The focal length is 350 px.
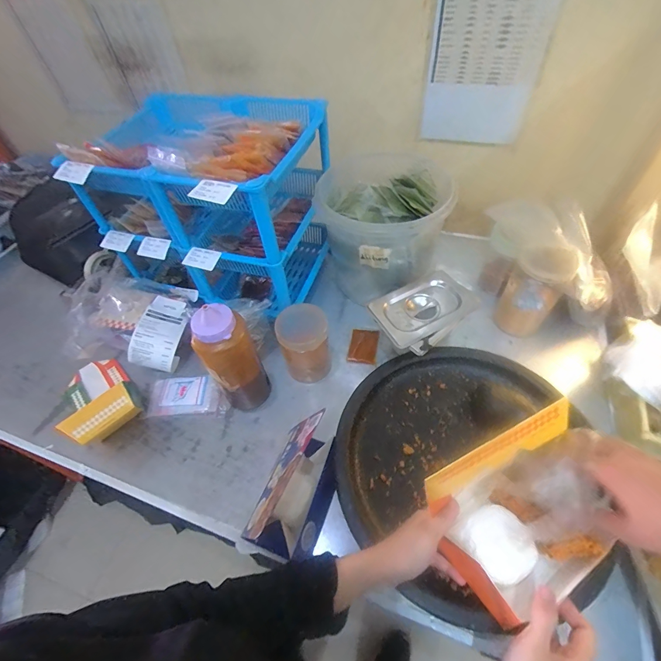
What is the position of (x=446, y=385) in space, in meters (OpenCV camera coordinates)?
(0.196, 0.093, 0.595)

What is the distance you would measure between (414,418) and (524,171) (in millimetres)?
655

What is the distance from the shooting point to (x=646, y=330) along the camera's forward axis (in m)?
0.57

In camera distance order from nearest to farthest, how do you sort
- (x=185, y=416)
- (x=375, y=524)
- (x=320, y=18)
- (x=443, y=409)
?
(x=375, y=524) < (x=443, y=409) < (x=185, y=416) < (x=320, y=18)

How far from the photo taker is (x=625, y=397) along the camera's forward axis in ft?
1.79

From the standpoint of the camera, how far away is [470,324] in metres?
0.73

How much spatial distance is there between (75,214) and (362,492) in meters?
0.94

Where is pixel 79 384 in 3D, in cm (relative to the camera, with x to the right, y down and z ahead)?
(-49.5, 10.5, 69.2)

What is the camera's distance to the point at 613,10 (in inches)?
23.61

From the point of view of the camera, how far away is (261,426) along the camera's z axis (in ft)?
2.06

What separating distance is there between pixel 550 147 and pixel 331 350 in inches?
25.84

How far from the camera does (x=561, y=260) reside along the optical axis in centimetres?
59.3

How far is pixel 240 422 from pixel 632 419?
626 millimetres

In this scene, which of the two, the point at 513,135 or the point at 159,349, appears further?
the point at 513,135

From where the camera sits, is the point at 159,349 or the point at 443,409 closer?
the point at 443,409

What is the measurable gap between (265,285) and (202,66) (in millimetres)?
576

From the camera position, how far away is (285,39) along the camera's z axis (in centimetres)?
80.9

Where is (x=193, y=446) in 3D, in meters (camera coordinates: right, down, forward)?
(-0.237, 0.201, 0.607)

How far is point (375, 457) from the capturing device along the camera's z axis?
1.736ft

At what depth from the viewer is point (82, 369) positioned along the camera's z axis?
70.7cm

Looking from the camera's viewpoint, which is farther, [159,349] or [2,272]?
[2,272]

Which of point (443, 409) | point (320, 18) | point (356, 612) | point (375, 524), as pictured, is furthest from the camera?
point (356, 612)

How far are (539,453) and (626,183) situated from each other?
28.13 inches
